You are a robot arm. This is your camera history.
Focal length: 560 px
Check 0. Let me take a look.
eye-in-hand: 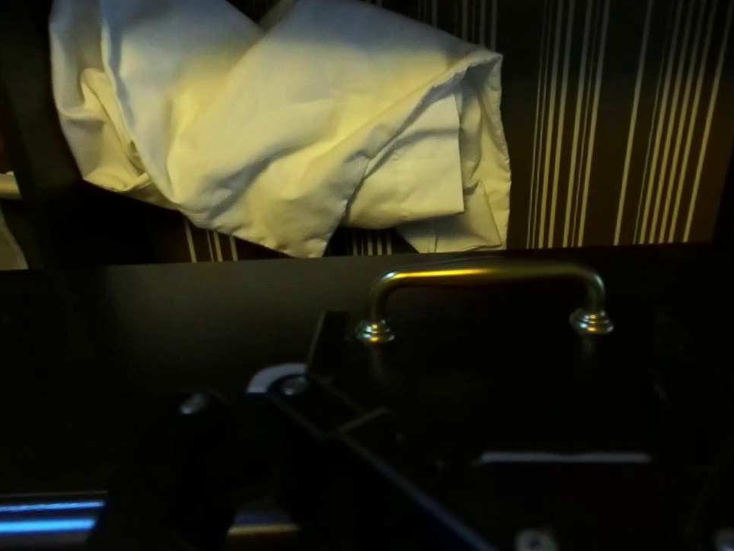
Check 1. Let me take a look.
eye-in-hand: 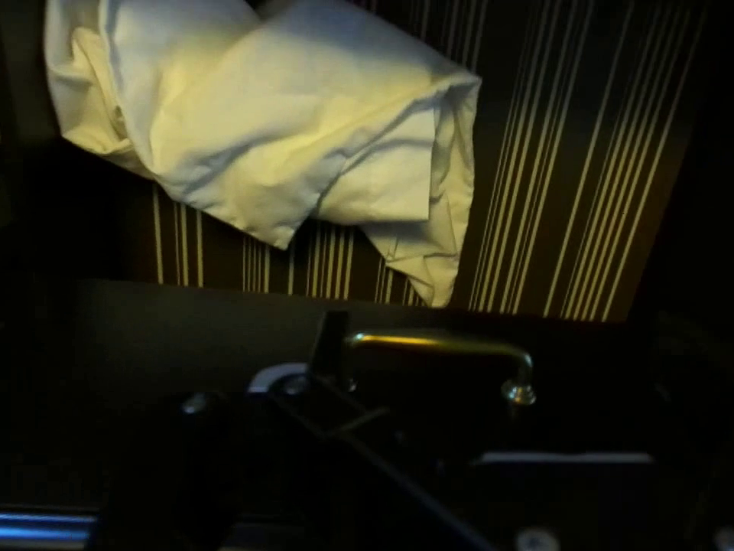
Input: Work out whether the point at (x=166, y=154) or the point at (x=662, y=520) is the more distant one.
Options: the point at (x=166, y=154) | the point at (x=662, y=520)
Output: the point at (x=166, y=154)
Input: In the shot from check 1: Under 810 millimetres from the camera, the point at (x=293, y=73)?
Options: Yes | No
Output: Yes
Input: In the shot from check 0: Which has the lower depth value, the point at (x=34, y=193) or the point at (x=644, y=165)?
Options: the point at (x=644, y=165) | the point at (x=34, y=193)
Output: the point at (x=34, y=193)
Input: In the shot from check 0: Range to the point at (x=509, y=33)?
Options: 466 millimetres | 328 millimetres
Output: 466 millimetres
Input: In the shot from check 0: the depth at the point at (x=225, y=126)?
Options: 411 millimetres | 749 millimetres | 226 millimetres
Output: 411 millimetres
